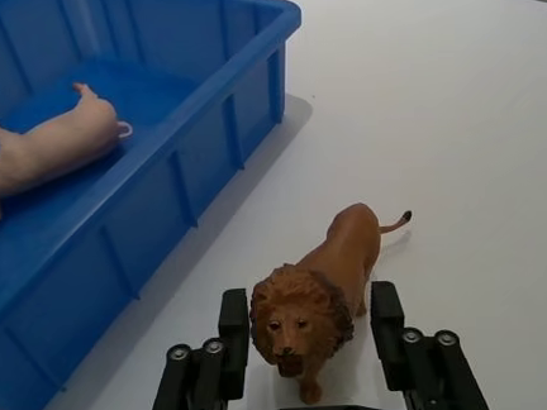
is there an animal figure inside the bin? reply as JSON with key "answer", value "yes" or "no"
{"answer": "yes"}
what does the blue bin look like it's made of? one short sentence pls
It looks like it's made of plastic.
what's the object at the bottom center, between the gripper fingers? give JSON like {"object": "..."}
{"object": "toy lion"}
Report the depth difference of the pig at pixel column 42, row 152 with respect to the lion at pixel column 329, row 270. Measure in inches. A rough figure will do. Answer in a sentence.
Behind the lion at pixel column 329, row 270, at a greater camera distance, sits the pig at pixel column 42, row 152, by 4 inches.
